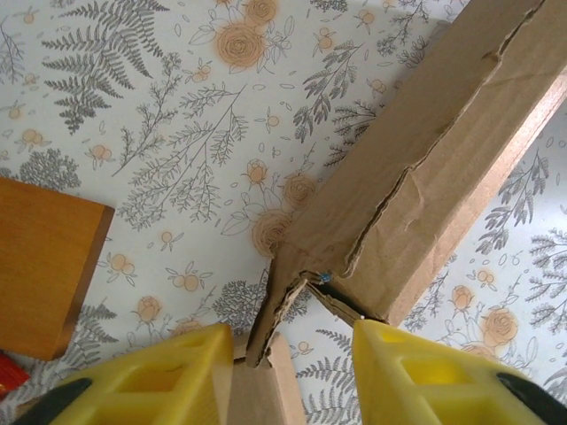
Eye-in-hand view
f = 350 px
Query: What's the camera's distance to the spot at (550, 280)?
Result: approx. 0.288 metres
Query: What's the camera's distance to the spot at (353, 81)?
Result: approx. 0.308 metres
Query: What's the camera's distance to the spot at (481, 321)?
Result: approx. 0.281 metres
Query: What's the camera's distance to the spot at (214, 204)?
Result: approx. 0.286 metres
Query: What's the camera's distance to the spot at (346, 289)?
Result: approx. 0.117 metres
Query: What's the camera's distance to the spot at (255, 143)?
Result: approx. 0.295 metres
